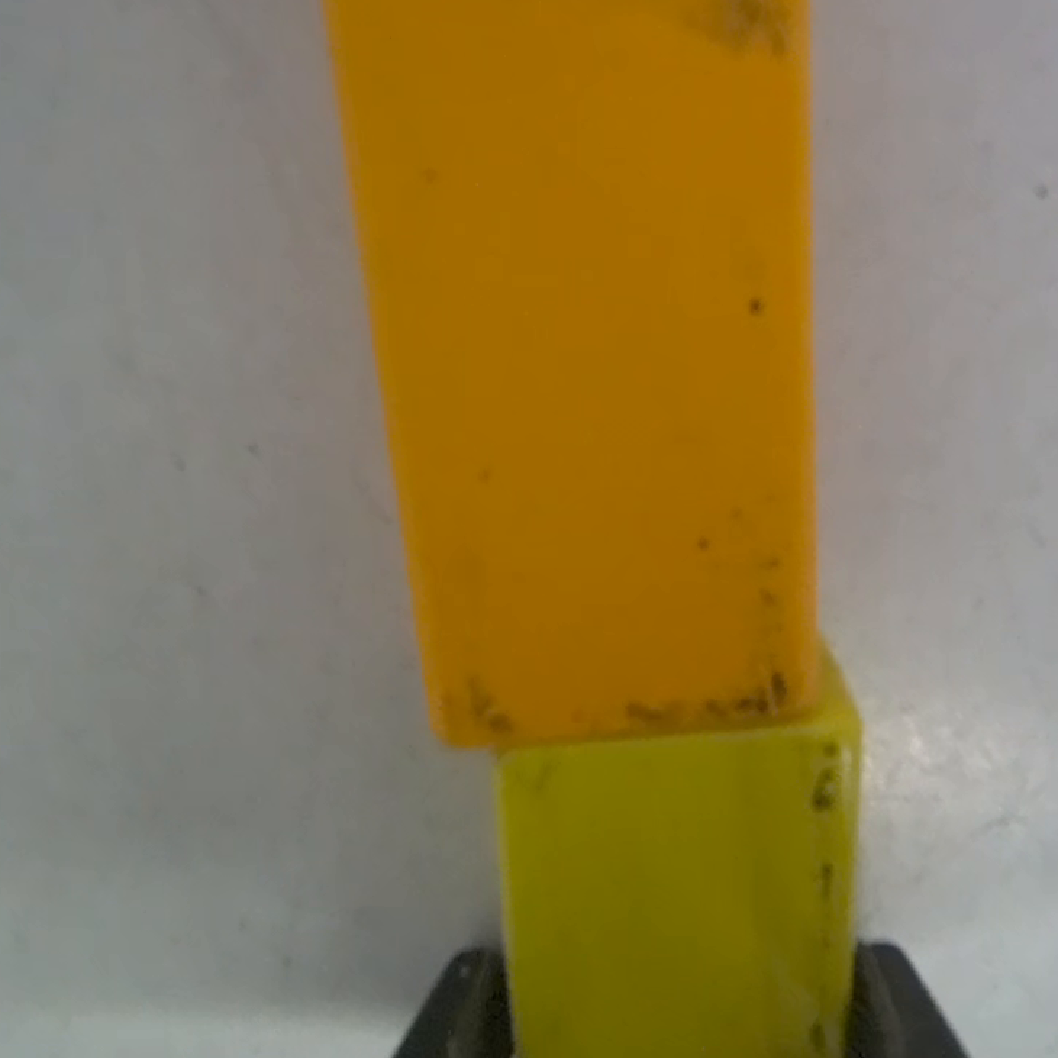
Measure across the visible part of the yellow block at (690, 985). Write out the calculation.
Physical span ≈ 2.7 cm
Edge pixels: (510, 985), (848, 985)
Apparent span = 848 - 510 = 338 px
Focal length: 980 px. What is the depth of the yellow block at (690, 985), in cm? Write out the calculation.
Distance = focal length × physical span / apparent span = 980 × 2.7 / 338 = 7.8 cm
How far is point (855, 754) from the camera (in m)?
0.072
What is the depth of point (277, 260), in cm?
7.1
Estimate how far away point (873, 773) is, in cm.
9.0
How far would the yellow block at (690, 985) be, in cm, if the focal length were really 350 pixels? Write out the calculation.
Distance = focal length × physical span / apparent span = 350 × 2.7 / 338 = 2.8 cm
